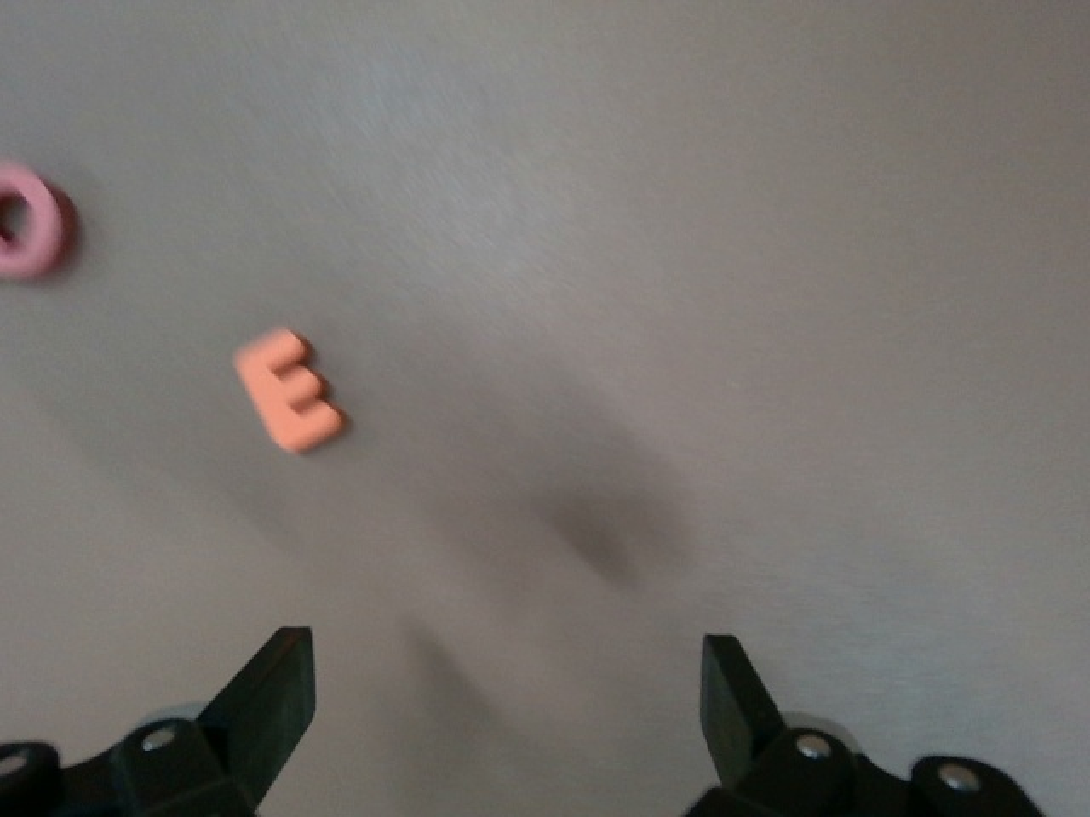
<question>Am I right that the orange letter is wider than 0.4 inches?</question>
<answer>yes</answer>
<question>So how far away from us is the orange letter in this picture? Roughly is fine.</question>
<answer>around 7 inches</answer>
